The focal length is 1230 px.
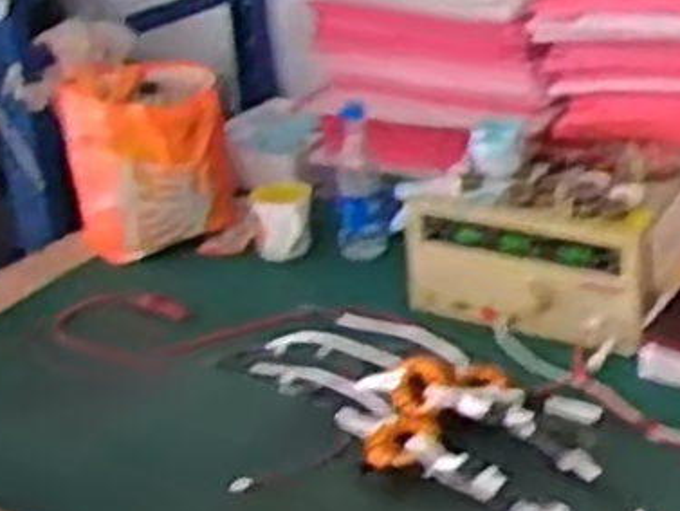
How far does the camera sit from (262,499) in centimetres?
135.5

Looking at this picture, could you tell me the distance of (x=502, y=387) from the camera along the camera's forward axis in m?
1.367

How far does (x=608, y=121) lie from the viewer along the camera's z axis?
5.524 feet

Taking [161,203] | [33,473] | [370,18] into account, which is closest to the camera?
[33,473]

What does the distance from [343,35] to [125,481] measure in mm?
769

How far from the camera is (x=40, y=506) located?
1.590 meters

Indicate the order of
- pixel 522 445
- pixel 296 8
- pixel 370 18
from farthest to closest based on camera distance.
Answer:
pixel 296 8
pixel 370 18
pixel 522 445

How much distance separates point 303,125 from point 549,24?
0.539 m

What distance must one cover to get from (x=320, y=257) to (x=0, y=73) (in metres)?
0.596

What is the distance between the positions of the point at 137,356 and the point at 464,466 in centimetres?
51.9

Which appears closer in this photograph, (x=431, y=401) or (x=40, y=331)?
(x=431, y=401)

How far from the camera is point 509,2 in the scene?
179.6cm

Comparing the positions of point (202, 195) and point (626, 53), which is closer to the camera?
point (626, 53)

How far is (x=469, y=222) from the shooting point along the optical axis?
1.581 meters

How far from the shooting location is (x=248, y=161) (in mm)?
2028

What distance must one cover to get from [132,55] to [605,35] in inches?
31.18

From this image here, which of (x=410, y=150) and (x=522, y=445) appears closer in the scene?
(x=522, y=445)

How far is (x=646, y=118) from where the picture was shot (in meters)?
1.661

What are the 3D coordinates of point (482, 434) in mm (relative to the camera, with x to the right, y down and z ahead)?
(151, 189, 1298)

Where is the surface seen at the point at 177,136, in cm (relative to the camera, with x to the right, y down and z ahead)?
(-22.6, -16.7, 175.5)

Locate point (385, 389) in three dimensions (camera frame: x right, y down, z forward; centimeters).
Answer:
(5.3, 15.3, 141.7)

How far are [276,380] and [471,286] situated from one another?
0.296m

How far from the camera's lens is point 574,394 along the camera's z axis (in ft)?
4.518
